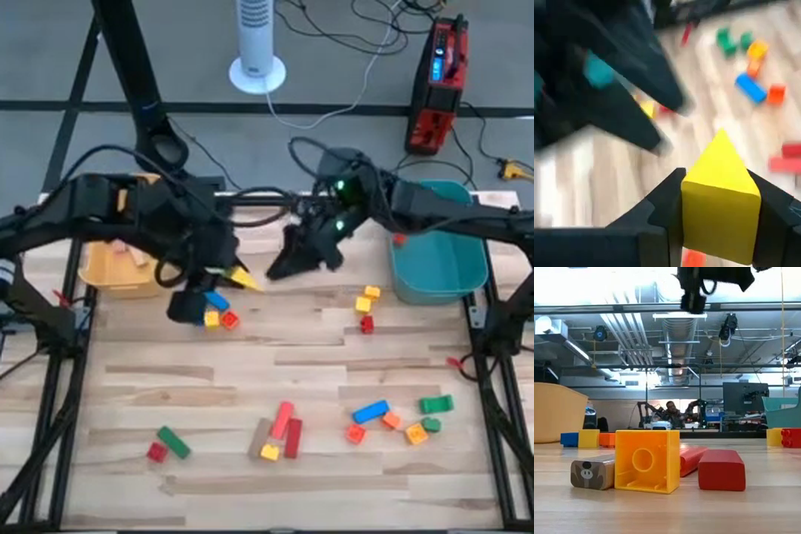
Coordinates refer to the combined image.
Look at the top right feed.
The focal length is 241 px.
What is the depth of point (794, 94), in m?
0.52
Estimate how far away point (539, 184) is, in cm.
50.1
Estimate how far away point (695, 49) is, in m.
0.59
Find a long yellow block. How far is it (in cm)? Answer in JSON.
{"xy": [721, 194], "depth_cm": 7.7}
